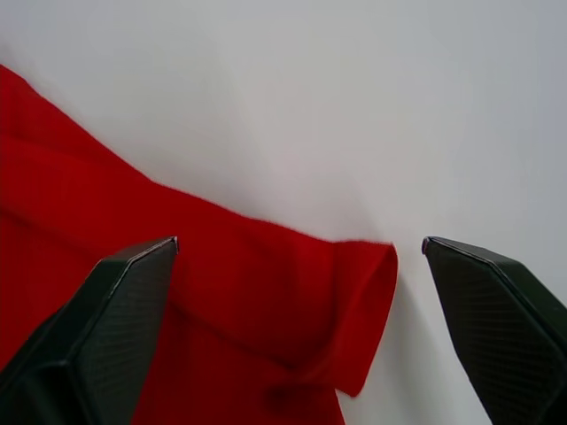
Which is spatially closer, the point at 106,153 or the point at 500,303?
the point at 500,303

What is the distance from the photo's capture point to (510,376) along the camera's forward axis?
0.065m

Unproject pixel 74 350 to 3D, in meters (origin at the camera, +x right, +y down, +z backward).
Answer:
(-0.033, 0.022, -0.054)

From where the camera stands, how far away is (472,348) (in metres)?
0.076

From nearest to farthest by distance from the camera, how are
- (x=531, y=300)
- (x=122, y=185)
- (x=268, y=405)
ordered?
(x=531, y=300) → (x=268, y=405) → (x=122, y=185)

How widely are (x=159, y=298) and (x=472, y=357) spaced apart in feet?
0.243

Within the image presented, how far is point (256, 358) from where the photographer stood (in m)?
0.102

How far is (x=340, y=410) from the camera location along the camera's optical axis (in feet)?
0.324

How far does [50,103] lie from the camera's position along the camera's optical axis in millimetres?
155

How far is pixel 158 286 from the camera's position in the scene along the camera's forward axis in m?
0.085

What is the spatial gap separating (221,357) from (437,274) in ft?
0.215

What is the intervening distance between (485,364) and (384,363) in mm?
44

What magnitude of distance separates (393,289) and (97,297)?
8.4cm

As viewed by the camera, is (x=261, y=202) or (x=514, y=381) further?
(x=261, y=202)

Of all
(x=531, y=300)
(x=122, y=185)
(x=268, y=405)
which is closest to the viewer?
(x=531, y=300)

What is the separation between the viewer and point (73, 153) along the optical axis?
5.55 inches

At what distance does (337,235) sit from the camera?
0.430 ft

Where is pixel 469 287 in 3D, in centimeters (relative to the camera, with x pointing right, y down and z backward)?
(4.1, 1.8, -7.7)

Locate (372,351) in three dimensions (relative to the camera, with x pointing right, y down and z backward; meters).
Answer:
(0.026, 0.043, -0.103)

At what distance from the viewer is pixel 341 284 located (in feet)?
0.355

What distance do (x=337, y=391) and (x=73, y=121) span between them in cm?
14.9

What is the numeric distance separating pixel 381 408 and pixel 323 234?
0.060 metres

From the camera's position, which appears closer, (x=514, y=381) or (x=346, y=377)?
(x=514, y=381)
